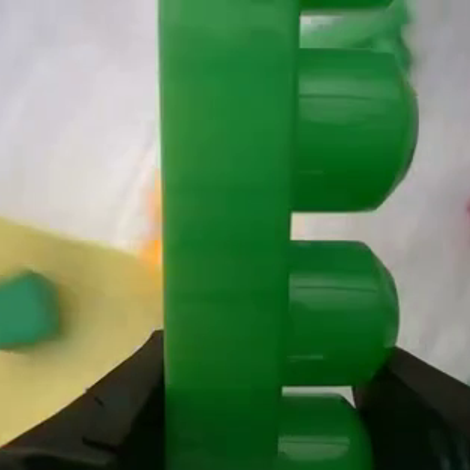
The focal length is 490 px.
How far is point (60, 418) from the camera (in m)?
0.068
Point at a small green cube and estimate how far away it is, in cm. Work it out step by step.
Position in the image: (12, 307)
Edges: (7, 276), (28, 347)
Size in pixels = sqrt((28 - 7)**2 + (347 - 276)**2) = 74 px
True size ~ 3.5 cm
Distance = focal length * true size / size in pixels = 490 * 3.5 / 74 = 23.2 cm
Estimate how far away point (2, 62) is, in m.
0.298
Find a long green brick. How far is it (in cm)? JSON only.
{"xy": [265, 225], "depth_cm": 6.9}
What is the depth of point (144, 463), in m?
0.074
